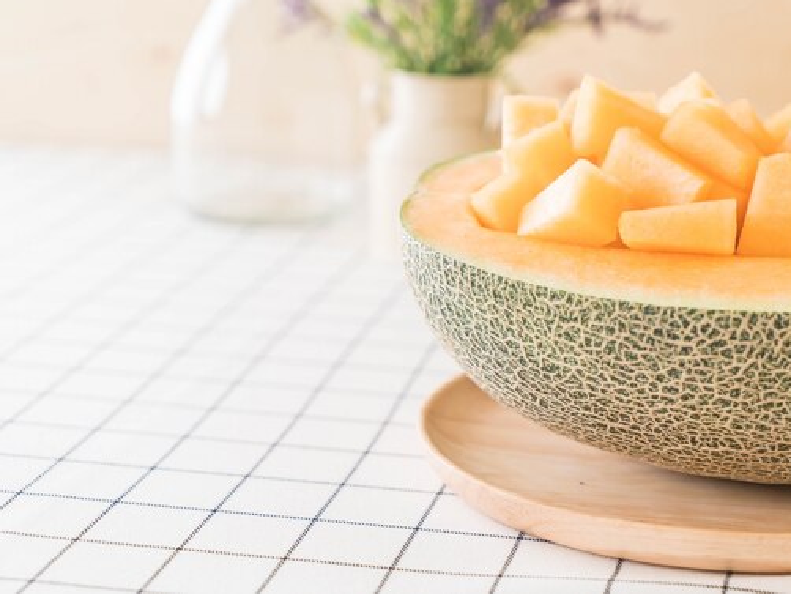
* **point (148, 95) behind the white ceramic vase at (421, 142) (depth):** 0.29m
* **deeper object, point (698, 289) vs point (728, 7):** point (728, 7)
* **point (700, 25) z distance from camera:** 1.34m
